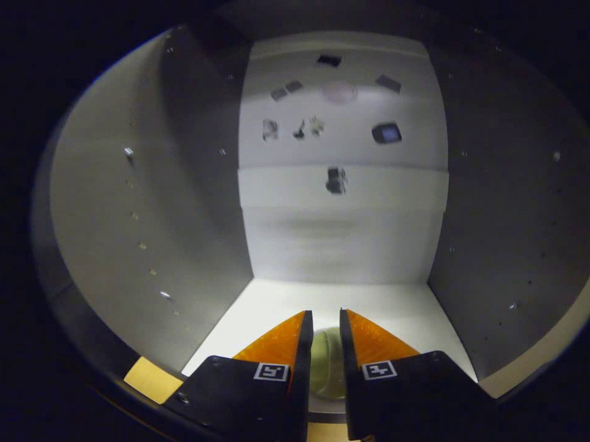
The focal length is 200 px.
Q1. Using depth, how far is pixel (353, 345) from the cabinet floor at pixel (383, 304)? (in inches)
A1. 9.1

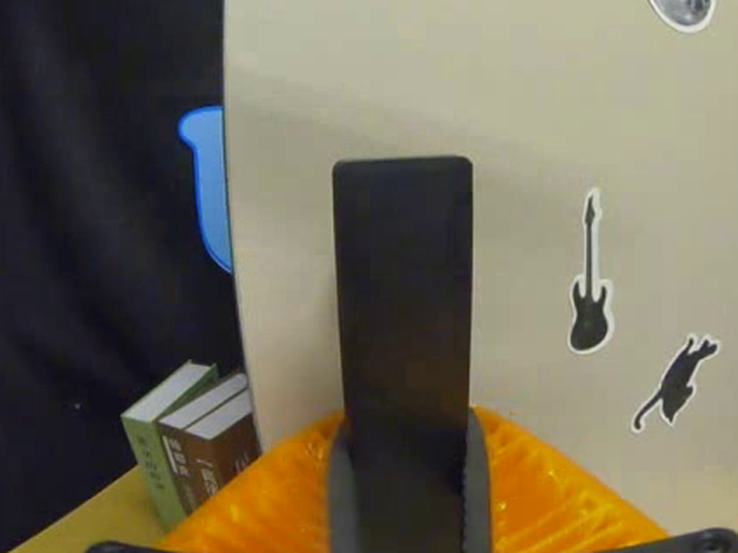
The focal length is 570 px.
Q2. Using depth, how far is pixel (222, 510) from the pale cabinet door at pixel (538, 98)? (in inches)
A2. 5.0

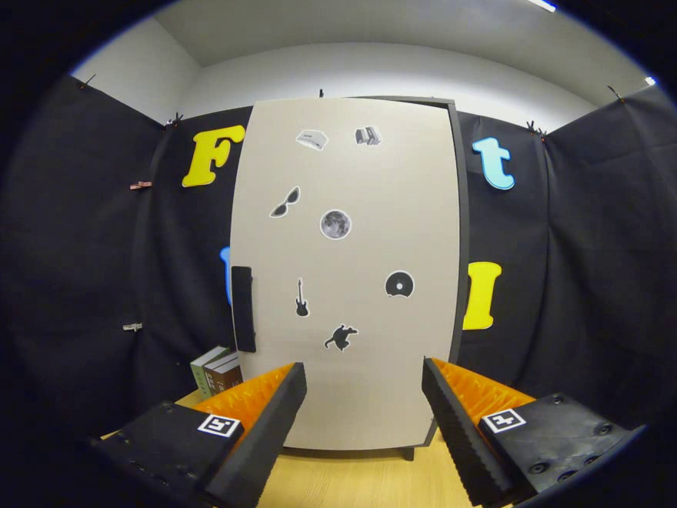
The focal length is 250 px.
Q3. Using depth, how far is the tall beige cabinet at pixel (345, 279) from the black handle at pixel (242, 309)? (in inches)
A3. 6.8

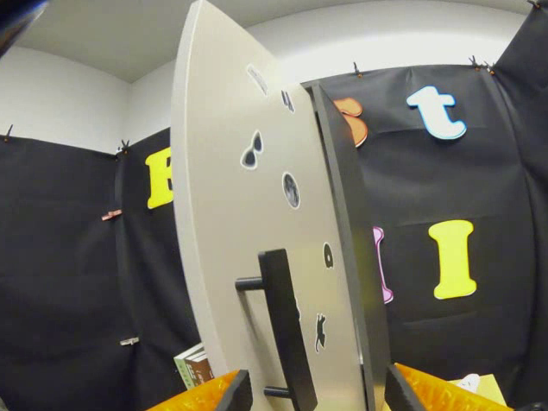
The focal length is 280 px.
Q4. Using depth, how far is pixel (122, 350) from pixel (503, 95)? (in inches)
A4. 86.8

